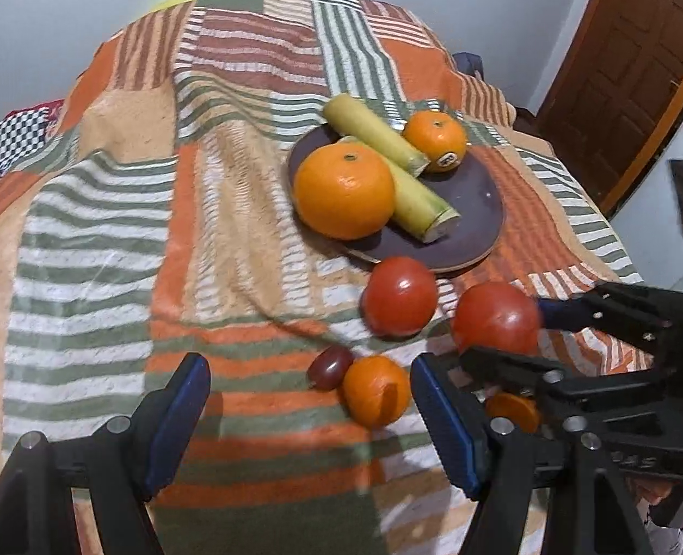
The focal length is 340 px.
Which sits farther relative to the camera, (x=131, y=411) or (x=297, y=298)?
(x=297, y=298)

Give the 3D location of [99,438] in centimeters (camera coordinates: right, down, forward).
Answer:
(-5.7, 4.0, 5.8)

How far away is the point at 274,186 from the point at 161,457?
209 mm

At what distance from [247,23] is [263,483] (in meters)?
0.52

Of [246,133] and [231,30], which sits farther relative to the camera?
[231,30]

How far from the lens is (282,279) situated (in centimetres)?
21.3

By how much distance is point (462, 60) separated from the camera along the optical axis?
119.6 centimetres

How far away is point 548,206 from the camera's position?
0.31 m

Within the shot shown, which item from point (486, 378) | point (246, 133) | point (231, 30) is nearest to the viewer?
point (486, 378)

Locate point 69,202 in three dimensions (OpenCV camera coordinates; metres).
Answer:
(-0.207, -0.058, 0.190)

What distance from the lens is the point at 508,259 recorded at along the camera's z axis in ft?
0.81

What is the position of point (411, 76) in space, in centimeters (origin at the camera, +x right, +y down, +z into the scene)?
(10.6, -28.6, 41.3)

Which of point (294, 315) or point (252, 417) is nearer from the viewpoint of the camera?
point (252, 417)

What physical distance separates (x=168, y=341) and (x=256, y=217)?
11.3cm

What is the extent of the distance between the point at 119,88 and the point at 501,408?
0.46 meters

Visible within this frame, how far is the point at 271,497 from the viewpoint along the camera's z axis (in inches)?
5.11

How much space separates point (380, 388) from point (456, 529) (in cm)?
8.8

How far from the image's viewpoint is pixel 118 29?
72.5cm

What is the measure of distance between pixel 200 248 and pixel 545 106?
2365 mm

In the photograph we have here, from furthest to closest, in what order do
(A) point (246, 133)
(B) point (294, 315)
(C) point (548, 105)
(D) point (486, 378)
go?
(C) point (548, 105), (A) point (246, 133), (B) point (294, 315), (D) point (486, 378)

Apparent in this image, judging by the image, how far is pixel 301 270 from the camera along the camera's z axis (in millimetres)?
220

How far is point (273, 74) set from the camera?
1.138ft

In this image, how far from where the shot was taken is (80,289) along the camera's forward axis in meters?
0.17
